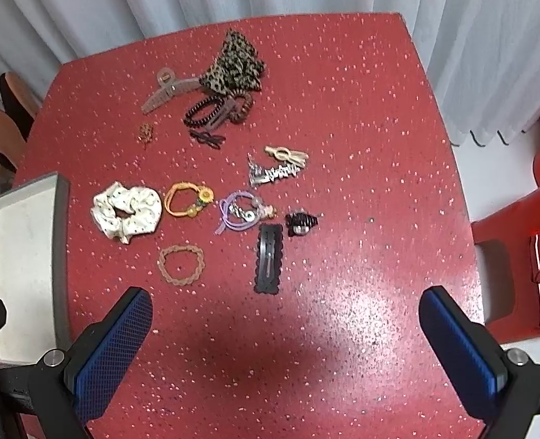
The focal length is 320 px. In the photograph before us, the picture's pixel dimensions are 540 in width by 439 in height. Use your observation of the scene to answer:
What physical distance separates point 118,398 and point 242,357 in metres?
0.181

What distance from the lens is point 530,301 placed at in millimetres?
556

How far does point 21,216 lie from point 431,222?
2.118 ft

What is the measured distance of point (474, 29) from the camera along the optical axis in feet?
1.727

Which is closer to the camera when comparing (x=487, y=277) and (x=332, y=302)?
(x=332, y=302)

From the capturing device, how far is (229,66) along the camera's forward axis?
438 millimetres

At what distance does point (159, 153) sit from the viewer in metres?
0.439

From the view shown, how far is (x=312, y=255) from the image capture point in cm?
36.3

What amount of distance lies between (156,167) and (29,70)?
0.689 metres

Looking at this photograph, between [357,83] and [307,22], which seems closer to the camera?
[357,83]

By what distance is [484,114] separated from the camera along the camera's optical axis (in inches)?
33.52

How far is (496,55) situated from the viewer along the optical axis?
587 mm

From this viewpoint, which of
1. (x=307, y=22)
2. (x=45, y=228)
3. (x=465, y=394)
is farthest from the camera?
(x=307, y=22)

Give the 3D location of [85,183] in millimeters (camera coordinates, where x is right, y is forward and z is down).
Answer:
(-293, 442, -53)

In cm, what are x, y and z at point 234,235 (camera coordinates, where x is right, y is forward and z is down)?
(-4.2, 38.2, 2.0)

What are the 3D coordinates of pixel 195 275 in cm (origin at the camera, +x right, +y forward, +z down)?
(-8.8, 36.6, 6.6)

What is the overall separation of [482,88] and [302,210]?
29.98 inches

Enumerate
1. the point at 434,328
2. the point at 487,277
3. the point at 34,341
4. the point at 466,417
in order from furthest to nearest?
the point at 487,277
the point at 34,341
the point at 466,417
the point at 434,328

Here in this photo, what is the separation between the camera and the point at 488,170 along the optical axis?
0.987 metres

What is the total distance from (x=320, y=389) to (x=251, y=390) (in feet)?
0.249

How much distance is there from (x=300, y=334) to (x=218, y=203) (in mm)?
187

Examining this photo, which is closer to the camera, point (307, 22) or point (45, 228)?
point (45, 228)

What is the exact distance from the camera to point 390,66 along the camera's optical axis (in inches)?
17.64
